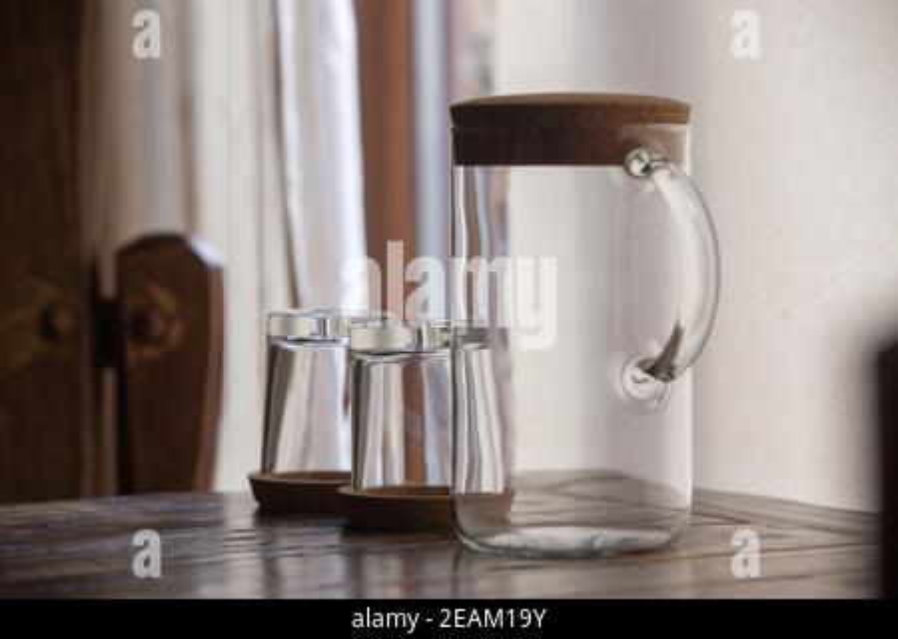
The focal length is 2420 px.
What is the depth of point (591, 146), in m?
1.161
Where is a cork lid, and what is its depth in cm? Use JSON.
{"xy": [555, 128], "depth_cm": 115.9}
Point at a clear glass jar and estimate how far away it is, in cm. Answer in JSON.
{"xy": [577, 322], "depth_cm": 116.1}
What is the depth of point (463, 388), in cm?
119.3
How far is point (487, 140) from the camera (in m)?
1.171
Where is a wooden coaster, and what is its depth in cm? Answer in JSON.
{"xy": [398, 508], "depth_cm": 127.5}
